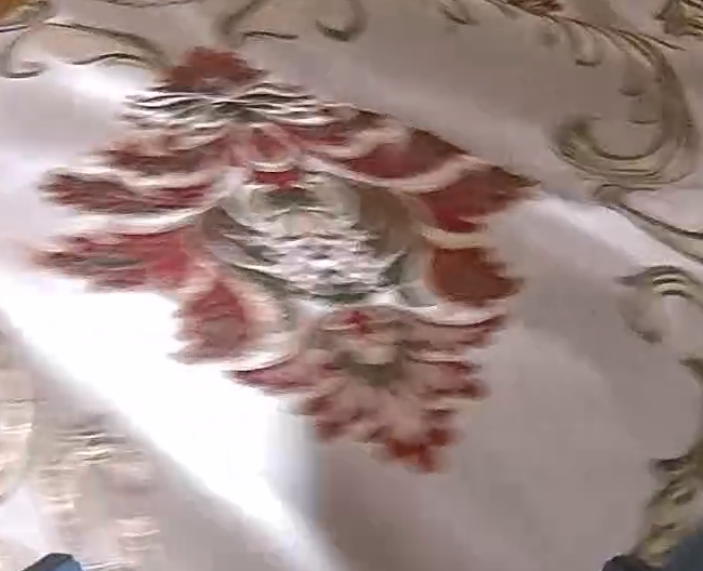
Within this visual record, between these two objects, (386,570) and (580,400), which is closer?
(386,570)

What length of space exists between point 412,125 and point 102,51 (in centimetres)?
13.4

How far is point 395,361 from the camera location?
0.233 meters

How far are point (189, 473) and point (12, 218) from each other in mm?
101

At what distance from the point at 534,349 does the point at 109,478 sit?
0.417 ft

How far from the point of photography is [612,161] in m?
0.265

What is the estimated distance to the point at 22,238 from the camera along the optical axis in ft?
0.749

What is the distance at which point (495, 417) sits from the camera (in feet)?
0.733

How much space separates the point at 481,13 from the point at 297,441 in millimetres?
209

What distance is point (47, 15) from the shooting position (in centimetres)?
33.4

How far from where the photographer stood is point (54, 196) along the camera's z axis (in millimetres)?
244

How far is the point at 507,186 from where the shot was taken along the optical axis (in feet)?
0.869

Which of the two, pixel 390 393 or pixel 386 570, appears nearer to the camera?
pixel 386 570

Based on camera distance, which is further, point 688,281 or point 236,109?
point 236,109

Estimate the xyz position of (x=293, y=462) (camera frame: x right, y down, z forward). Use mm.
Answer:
(-15, 46, 204)

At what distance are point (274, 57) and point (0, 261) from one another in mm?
147

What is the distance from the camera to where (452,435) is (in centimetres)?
21.9

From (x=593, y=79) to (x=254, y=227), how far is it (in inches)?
6.20

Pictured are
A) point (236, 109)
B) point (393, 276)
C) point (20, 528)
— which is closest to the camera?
point (20, 528)

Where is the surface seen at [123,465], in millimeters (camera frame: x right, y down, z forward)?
(-58, 45, 194)

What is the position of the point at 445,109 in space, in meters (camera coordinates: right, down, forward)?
(0.035, -0.067, 0.300)

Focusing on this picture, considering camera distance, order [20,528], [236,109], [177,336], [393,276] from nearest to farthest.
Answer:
[20,528] < [177,336] < [393,276] < [236,109]

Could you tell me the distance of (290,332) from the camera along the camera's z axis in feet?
0.761
